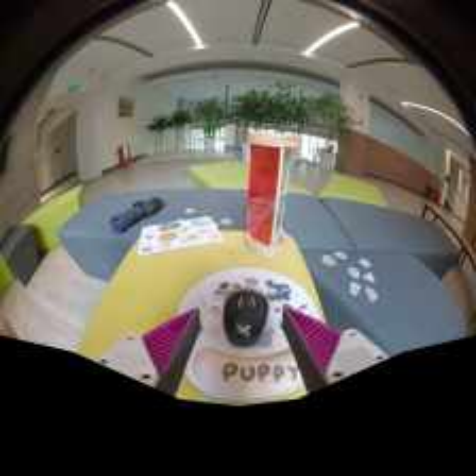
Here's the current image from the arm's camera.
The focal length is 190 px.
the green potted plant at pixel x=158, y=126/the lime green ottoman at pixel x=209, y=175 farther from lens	The green potted plant.
